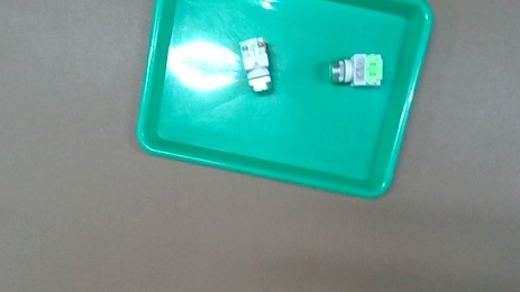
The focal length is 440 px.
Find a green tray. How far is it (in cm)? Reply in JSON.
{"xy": [300, 135], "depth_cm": 58.0}
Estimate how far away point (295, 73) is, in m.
0.564
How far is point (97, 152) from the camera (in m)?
0.589
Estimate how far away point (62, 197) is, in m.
0.602
